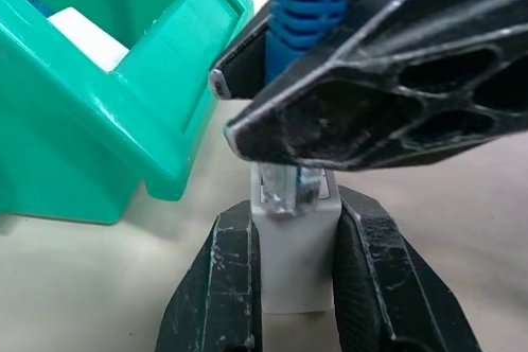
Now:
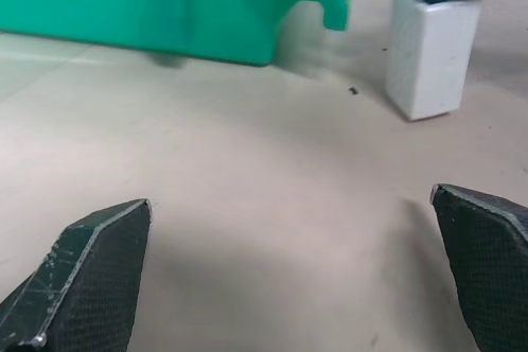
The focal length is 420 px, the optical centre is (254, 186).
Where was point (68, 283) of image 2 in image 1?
on the gripper
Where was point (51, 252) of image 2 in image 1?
on the gripper
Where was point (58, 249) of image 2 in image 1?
on the gripper
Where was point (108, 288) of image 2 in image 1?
on the gripper
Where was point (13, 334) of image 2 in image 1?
on the gripper
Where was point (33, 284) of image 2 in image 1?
on the gripper
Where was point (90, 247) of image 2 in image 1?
on the gripper
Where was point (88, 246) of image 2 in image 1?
on the gripper
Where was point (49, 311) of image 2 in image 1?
on the gripper
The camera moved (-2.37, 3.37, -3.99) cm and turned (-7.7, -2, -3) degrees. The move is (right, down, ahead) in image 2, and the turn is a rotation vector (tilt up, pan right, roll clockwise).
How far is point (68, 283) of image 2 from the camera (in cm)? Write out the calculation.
In image 1: it moves with the camera, so can't triangulate
Depth by eye ≈ 6.2 cm
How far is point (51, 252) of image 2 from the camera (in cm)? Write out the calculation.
In image 1: it moves with the camera, so can't triangulate
Depth by eye ≈ 7.1 cm
